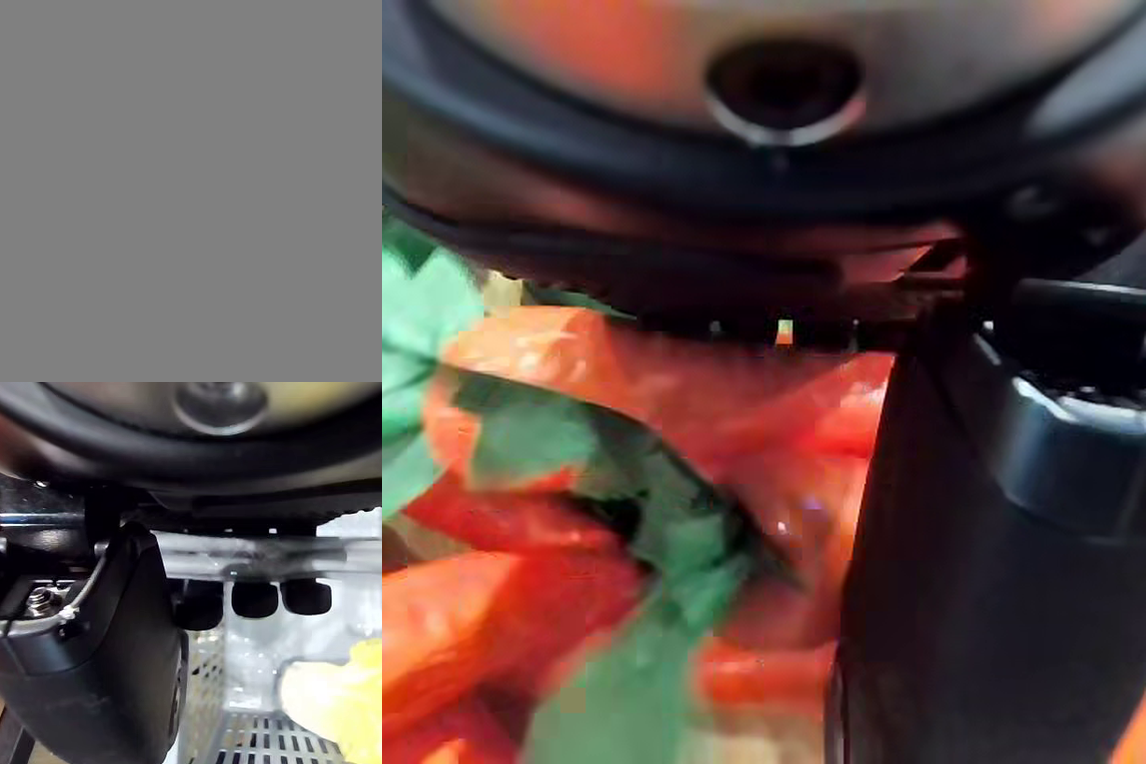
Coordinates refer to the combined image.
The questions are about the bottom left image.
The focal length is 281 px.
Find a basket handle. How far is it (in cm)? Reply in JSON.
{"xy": [379, 557], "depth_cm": 9.3}
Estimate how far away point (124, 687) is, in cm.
6.6
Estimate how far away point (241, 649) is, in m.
0.339
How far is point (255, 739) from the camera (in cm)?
27.3
